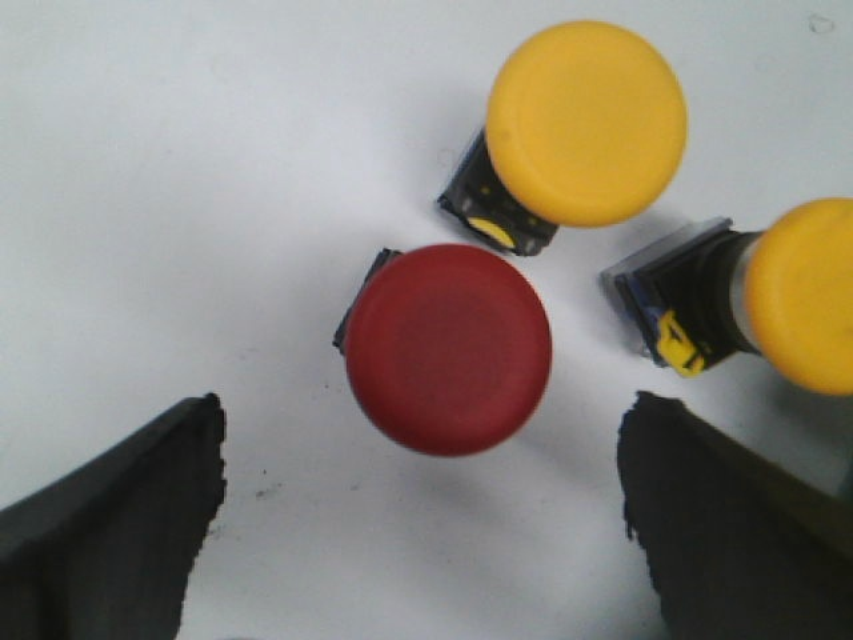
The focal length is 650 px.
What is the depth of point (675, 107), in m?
0.12
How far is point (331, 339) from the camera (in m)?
0.19
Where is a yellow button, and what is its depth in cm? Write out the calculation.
Location: (588, 110)
Edges: (487, 124), (685, 124)
Apparent size = 685 - 487 = 198 px
Real size: about 3.8 cm
Depth = focal length * real size / apparent size = 650 * 3.8 / 198 = 12.5 cm
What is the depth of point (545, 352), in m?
0.12
